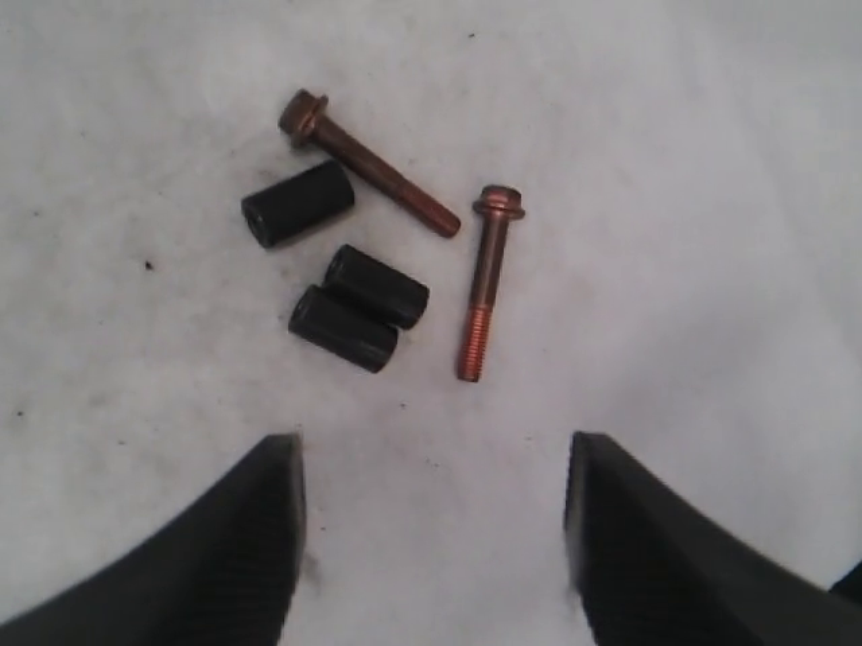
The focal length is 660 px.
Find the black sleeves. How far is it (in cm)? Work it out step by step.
Pixel: (376, 285)
Edges: (331, 263), (422, 313)
Size in pixels = sqrt((422 - 331)^2 + (313 - 263)^2) = 104 px
Actual size: about 3.6 cm
Depth = focal length * actual size / size in pixels = 660 * 3.6 / 104 = 22.8 cm
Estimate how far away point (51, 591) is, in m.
0.194
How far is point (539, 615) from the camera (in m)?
0.262
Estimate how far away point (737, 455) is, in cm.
31.2
